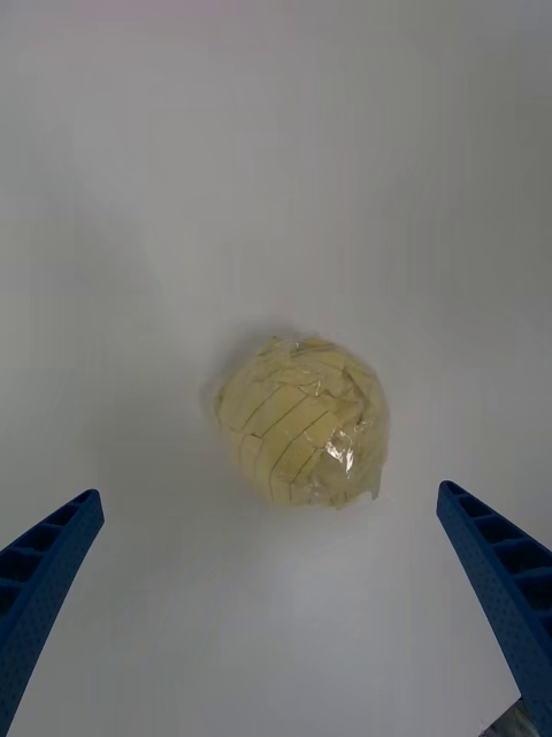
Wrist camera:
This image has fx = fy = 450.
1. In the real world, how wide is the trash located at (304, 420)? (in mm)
65 mm.
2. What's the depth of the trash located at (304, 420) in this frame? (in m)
0.147 m.
